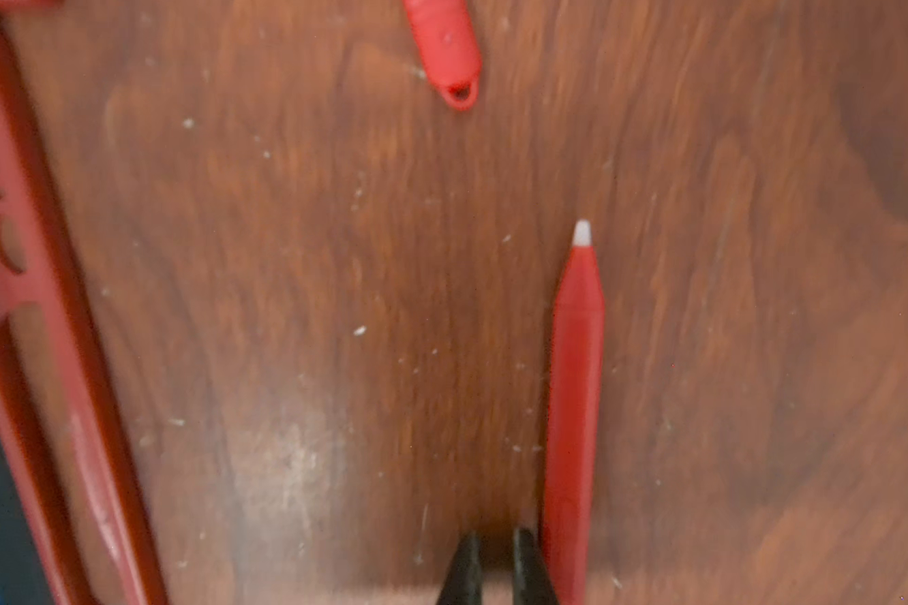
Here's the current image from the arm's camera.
the red stylus located at (442, 45) vertical misalignment, end effector frame: 89 mm up
L/R offset from the jaws to the red stylus located at (442, 45): 10 mm to the left
gripper advance to level with the red stylus located at (442, 45): 16 mm
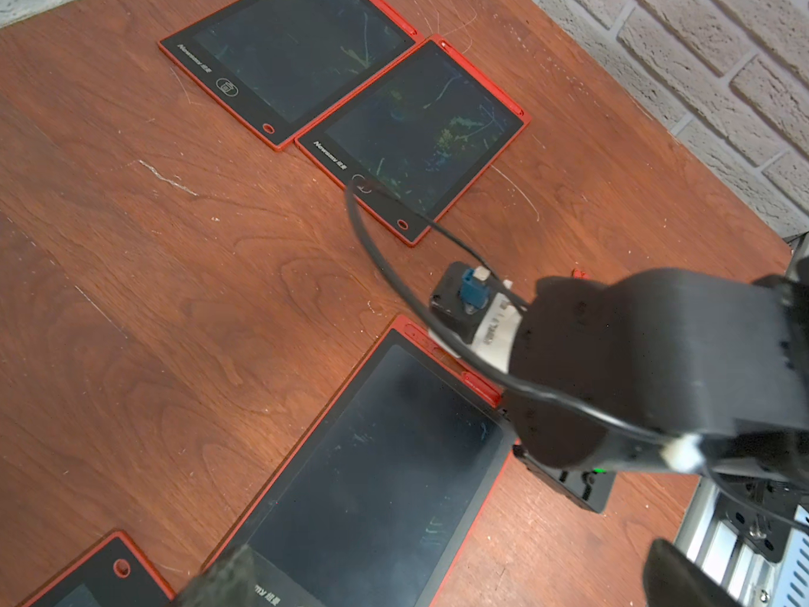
the writing tablet located at (278, 55) vertical misalignment, end effector frame: 134 mm up
L/R offset from the jaws to the writing tablet located at (278, 55): 170 mm to the left
gripper advance to level with the writing tablet located at (278, 55): 394 mm
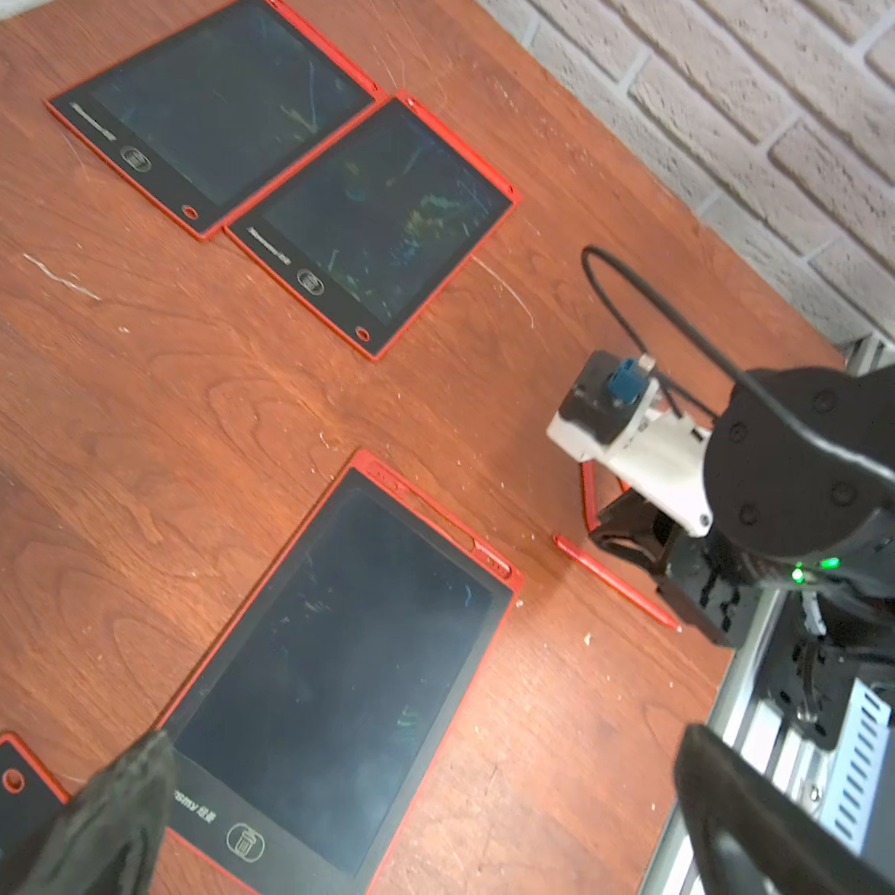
L/R offset from the jaws to the writing tablet located at (306, 721): 71 mm to the left
gripper advance to level with the red stylus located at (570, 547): 238 mm
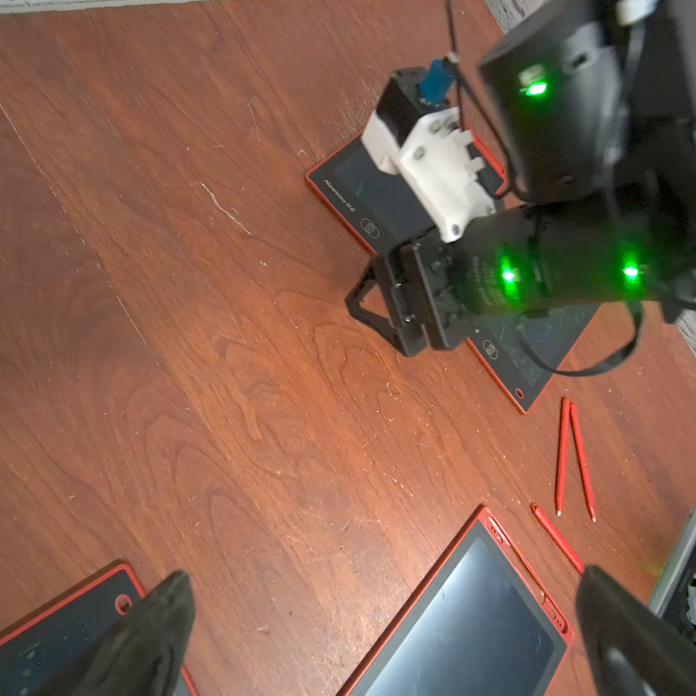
L/R offset from the jaws to the red stylus located at (577, 431): 199 mm to the right
gripper advance to level with the red stylus located at (577, 431): 274 mm
